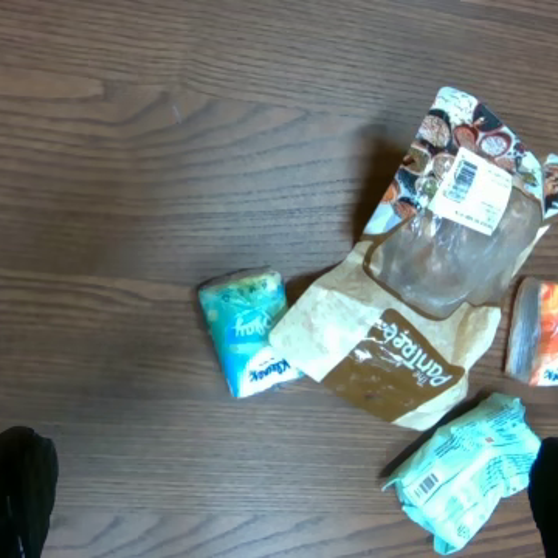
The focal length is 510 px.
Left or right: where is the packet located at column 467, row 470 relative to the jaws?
Right
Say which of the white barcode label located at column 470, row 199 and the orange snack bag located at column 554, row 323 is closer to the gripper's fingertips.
The white barcode label
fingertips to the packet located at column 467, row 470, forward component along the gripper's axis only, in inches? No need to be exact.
8 inches
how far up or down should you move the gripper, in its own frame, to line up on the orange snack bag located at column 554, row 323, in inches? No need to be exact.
4 inches down
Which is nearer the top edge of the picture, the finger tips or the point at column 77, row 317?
The point at column 77, row 317
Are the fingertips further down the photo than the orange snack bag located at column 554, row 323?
Yes
